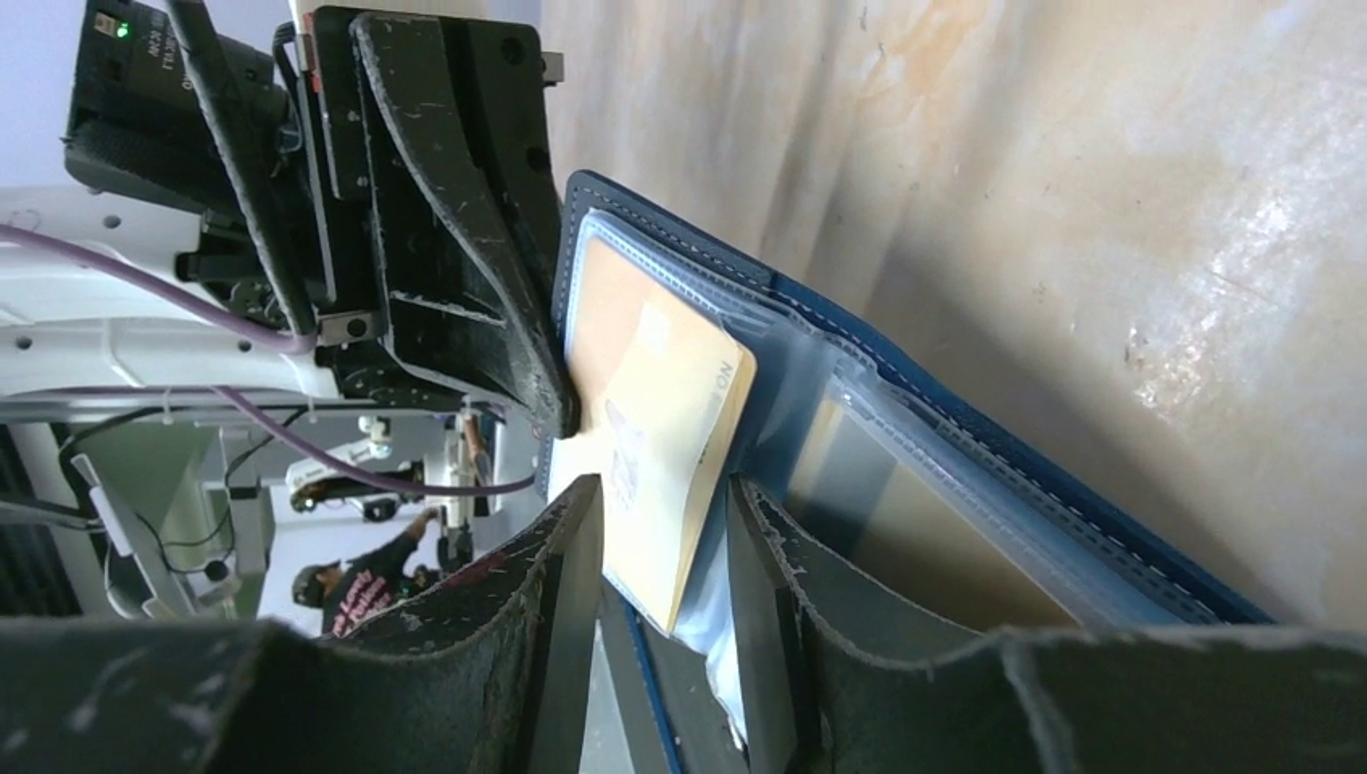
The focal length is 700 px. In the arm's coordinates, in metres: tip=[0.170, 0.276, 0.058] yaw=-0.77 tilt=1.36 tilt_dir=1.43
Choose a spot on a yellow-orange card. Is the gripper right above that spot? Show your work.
Yellow-orange card: at (669, 437)
Where the gripper would land: (688, 487)
Gap right in the image ≈ -0.003 m
Gap up in the image ≈ 0.010 m
Image right, in the arm's axes = (cos(yaw), sin(yaw)) = (cos(-0.77), sin(-0.77)) = (0.718, -0.696)
Image up, in the arm's axes = (-sin(yaw), cos(yaw)) = (0.696, 0.718)
Move = gap right * image right + gap up * image up = -0.003 * (0.718, -0.696) + 0.010 * (0.696, 0.718) = (0.005, 0.009) m
Target = tip + move = (0.170, 0.276) + (0.005, 0.009) = (0.175, 0.285) m
Length of the move = sqrt(0.005^2 + 0.009^2) = 0.010 m
Lined up (within 0.02 m)? 0.010 < 0.02, so yes
